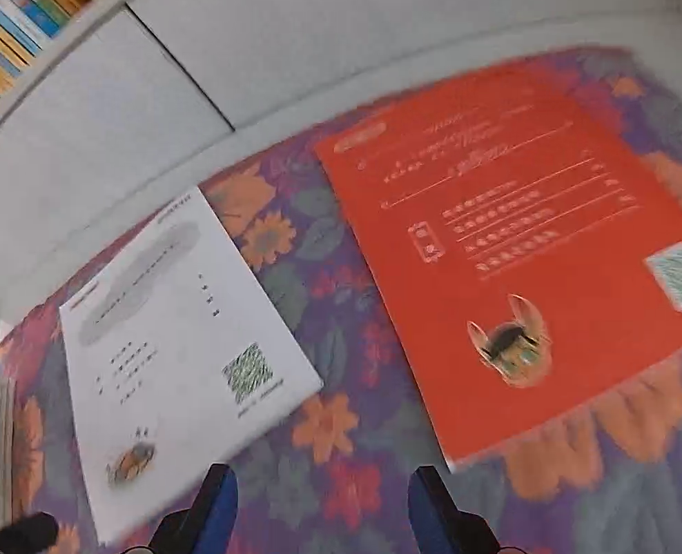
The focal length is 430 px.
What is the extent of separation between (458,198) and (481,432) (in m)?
0.14

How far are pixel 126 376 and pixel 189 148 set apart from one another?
27.2 cm

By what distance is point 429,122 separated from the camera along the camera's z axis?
0.29 m

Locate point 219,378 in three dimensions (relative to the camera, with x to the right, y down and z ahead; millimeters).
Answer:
(-72, 59, 243)

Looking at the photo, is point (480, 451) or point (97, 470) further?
point (97, 470)

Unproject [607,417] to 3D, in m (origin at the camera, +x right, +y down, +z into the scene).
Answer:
(0.118, 0.055, 0.153)

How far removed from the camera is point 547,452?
15.6cm

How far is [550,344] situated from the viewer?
177 mm

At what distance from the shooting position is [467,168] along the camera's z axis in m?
0.25

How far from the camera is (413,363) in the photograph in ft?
0.65

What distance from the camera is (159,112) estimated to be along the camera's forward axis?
0.40 metres

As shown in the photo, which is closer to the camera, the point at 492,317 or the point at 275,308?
the point at 492,317

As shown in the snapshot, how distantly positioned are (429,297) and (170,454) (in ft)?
0.58

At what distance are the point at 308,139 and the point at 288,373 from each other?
20.1 cm

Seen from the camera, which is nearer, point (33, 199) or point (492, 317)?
point (492, 317)

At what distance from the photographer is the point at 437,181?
25.6 centimetres

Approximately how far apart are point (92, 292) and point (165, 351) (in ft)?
0.48

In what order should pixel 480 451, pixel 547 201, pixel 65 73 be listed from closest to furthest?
pixel 480 451 < pixel 547 201 < pixel 65 73

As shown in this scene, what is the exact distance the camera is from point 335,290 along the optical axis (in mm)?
247

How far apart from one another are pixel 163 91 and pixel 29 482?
1.301ft

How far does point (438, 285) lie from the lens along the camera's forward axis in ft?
0.71

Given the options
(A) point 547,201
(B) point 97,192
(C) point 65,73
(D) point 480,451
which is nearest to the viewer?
(D) point 480,451

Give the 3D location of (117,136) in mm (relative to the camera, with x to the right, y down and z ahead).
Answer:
(-237, -166, 407)
